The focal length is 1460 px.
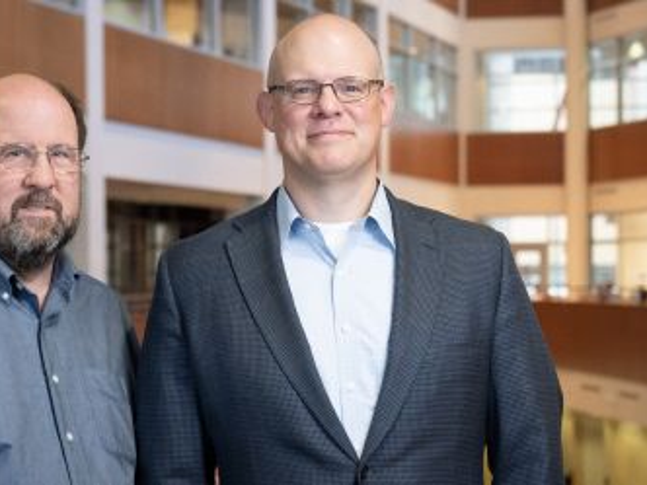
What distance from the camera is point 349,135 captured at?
2.89 meters

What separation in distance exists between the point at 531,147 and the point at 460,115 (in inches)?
77.4

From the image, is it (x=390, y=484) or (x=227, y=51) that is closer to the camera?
(x=390, y=484)

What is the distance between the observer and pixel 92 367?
317 cm

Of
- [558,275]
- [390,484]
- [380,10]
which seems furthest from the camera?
[558,275]

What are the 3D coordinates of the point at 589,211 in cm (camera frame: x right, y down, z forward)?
(632, -74, 3466)

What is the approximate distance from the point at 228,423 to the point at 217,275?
0.30 meters

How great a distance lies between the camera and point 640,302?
24342 millimetres

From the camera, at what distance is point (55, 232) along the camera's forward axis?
3.10 m

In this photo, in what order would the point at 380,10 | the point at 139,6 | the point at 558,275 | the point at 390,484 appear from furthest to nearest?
1. the point at 558,275
2. the point at 380,10
3. the point at 139,6
4. the point at 390,484

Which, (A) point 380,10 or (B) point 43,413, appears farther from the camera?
(A) point 380,10

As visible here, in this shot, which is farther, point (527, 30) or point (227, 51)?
point (527, 30)

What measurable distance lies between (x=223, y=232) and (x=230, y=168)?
1976cm

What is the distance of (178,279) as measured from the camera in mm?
2997

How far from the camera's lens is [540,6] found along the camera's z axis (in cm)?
3555

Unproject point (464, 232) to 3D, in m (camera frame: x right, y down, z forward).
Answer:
(0.29, -0.02, 3.02)

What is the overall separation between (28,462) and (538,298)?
2570cm

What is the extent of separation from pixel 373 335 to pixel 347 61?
547 millimetres

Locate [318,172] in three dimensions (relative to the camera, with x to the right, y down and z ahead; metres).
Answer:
(-0.01, -0.14, 2.90)

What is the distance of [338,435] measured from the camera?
2797mm

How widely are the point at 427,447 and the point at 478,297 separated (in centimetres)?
32

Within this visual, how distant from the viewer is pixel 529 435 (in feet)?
9.73

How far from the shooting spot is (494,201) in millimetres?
35713
